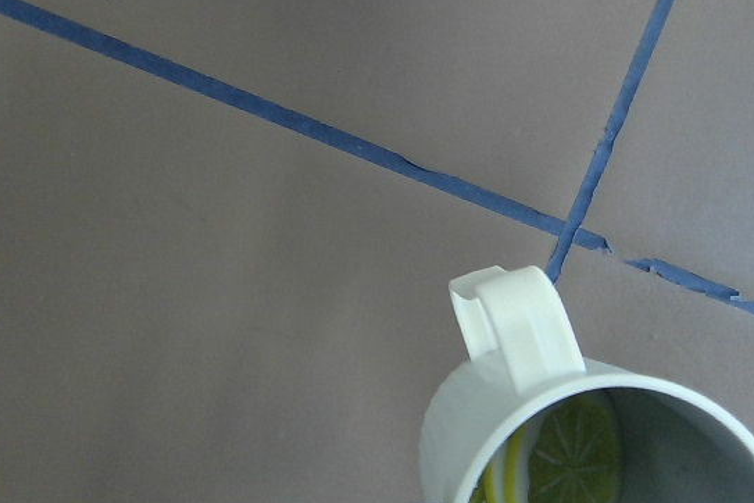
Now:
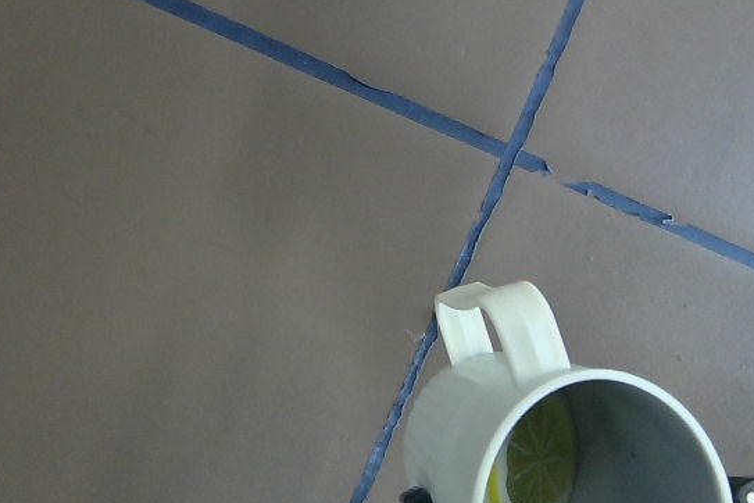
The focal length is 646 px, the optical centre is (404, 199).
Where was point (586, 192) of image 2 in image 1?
[648, 269]
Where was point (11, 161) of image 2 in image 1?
[73, 252]
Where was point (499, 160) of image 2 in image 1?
[557, 238]
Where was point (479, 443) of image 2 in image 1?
moved
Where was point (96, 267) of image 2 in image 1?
[153, 355]
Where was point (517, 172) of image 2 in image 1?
[575, 251]
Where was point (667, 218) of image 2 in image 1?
[734, 294]
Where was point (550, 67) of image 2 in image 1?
[608, 144]
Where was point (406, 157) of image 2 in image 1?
[461, 239]
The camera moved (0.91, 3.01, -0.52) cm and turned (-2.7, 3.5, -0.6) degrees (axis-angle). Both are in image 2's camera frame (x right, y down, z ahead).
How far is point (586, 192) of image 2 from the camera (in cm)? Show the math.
In image 1: (648, 269)
Lens distortion: small
With the camera's turn undone = (648, 269) rotated by (2.7, -3.5, 0.6) degrees = (602, 239)
Shift in y = 239 - 192 = 47 px
Pixels from centre = 239 - 199 = 40 px
Depth = (focal length * move down - pixels from centre * move ahead) / shift = (646 * 3.01 - 40 * (-0.52)) / 47 = (1944.46 - (-20.8)) / 47 = 1965.26 / 47 = 41.8 cm
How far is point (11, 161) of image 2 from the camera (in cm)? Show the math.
In image 1: (73, 252)
Lens distortion: small
With the camera's turn undone = (73, 252) rotated by (2.7, -3.5, 0.6) degrees = (22, 219)
Shift in y = 219 - 161 = 58 px
Pixels from centre = 219 - 199 = 20 px
Depth = (focal length * move down - pixels from centre * move ahead) / shift = (646 * 3.01 - 20 * (-0.52)) / 58 = (1944.46 - (-10.4)) / 58 = 1954.86 / 58 = 33.7 cm
